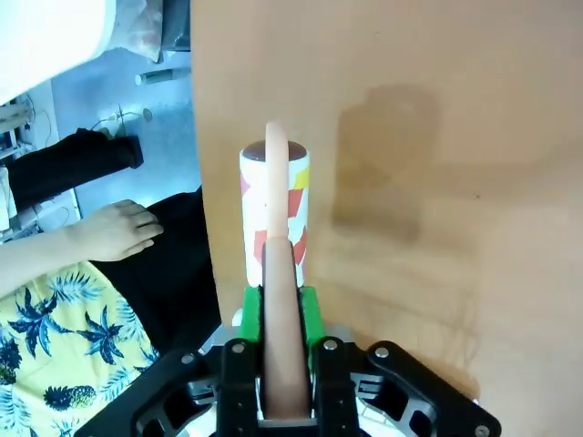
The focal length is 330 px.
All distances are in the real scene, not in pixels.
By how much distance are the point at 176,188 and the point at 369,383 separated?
1653 mm

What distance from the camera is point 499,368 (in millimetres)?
243

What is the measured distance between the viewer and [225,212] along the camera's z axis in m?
0.357

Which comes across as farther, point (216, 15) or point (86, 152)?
point (86, 152)

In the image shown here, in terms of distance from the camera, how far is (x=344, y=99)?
233 mm

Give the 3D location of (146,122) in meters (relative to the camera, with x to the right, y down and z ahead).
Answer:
(-0.763, -0.539, 1.551)

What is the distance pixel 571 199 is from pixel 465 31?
0.434 ft

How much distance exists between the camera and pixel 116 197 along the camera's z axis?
6.763 feet

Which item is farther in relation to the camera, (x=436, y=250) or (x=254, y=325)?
(x=436, y=250)

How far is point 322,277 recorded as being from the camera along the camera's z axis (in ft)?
1.042

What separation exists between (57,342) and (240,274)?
12.83 inches

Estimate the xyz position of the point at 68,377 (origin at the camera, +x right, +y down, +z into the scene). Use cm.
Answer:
(-35.2, 23.9, 39.5)

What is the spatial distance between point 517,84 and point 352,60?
118mm

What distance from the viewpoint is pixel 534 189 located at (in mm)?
180

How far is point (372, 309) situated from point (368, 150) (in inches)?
5.87

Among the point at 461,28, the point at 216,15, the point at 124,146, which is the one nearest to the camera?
the point at 461,28

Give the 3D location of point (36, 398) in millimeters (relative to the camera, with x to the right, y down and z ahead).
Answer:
(-393, 266, 343)

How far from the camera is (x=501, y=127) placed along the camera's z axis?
0.585ft

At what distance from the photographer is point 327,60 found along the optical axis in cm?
22.6

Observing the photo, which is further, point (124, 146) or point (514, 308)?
point (124, 146)

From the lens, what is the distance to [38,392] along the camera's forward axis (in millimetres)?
348

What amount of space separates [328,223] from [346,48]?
0.147 m

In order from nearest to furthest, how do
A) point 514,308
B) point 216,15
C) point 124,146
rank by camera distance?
point 514,308 → point 216,15 → point 124,146
